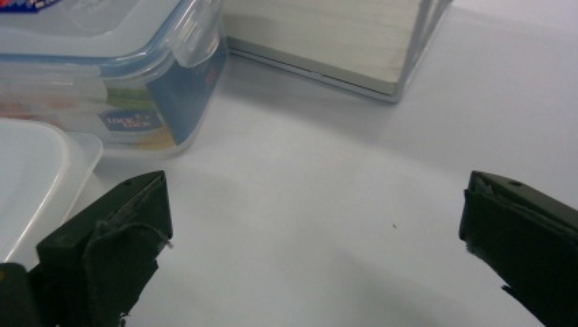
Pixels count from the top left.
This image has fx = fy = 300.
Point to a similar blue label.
<130, 123>

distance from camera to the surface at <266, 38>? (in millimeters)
Approx. 227 mm.

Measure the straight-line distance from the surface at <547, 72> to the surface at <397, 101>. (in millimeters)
Approx. 116 mm.

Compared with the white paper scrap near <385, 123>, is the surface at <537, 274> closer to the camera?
I can't find the white paper scrap in this picture.

